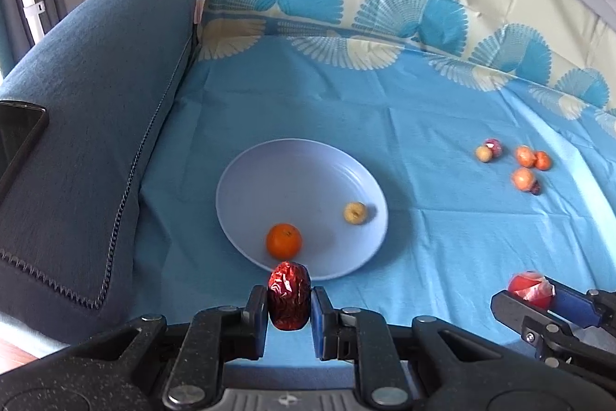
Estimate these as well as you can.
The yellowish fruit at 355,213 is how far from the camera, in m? That's 0.394m.
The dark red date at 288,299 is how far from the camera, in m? That's 0.133m.
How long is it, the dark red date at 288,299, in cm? I'd put the dark red date at 288,299 at 2.8cm.
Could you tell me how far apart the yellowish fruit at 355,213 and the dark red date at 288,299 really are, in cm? roughly 27.4cm
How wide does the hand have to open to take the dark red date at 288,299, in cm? Maybe 1.7cm.
